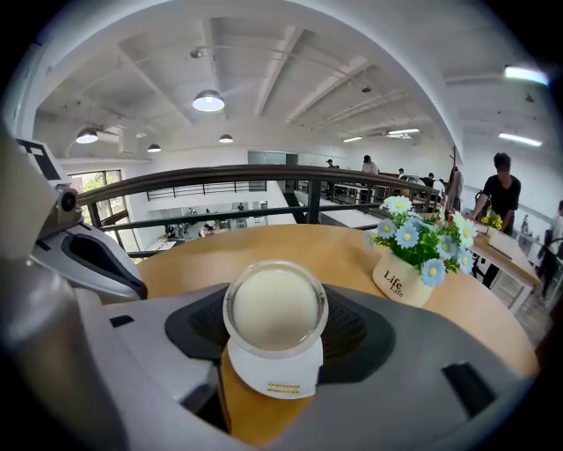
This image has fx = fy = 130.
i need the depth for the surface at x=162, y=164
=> 445.3 cm.
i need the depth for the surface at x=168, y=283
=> 21.1 cm.
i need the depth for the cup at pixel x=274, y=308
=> 6.9 cm.
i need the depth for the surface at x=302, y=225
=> 51.9 cm.
